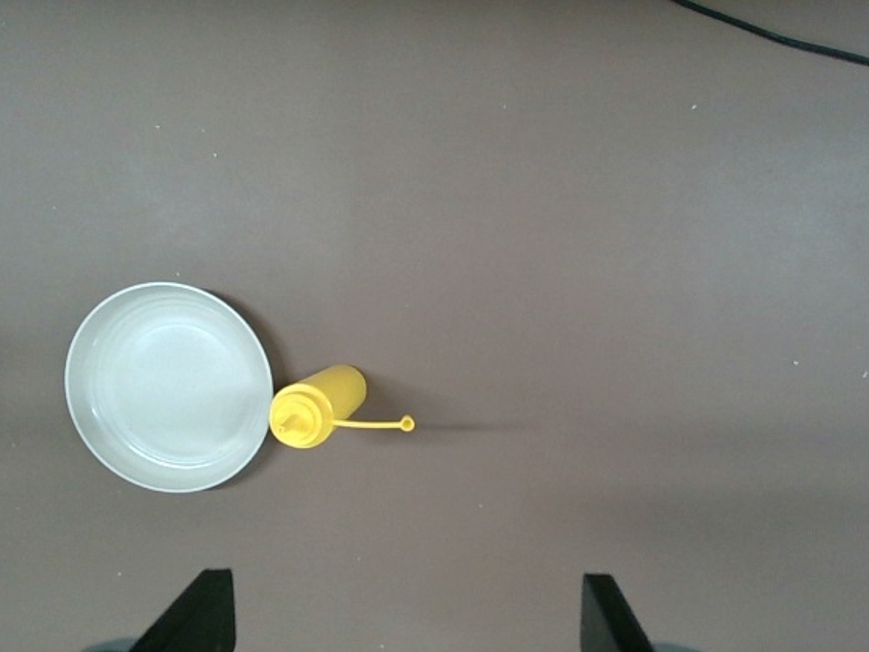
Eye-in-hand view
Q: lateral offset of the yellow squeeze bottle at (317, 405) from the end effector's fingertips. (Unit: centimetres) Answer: 8.6 centimeters to the left
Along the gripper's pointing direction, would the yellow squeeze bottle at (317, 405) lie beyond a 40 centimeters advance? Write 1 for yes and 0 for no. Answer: 0
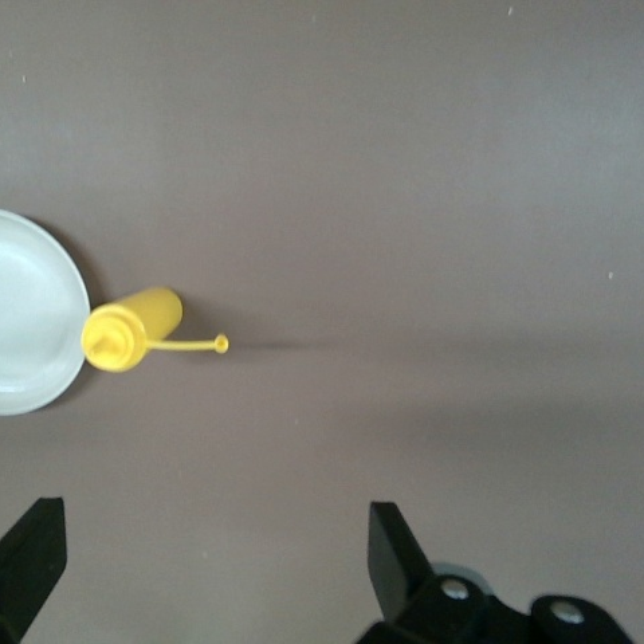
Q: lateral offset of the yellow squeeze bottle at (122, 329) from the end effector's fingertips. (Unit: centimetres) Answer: 8.1 centimeters to the left
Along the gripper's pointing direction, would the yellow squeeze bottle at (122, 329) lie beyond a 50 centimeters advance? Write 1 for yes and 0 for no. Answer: 0
